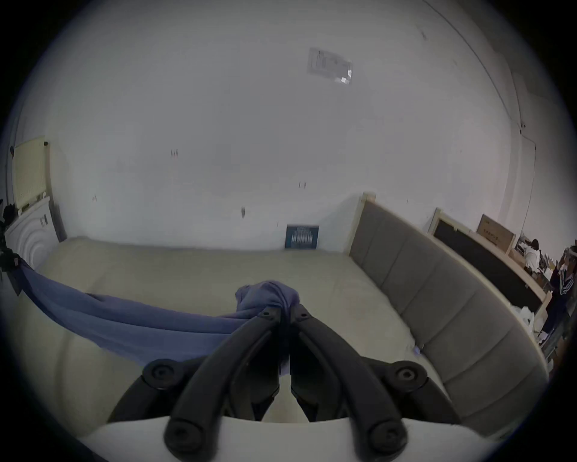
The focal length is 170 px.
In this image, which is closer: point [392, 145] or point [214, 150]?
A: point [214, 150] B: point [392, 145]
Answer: A
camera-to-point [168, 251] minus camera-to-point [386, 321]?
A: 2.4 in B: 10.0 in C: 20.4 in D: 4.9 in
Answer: B
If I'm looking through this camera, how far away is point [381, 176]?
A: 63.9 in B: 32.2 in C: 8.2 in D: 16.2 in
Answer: B
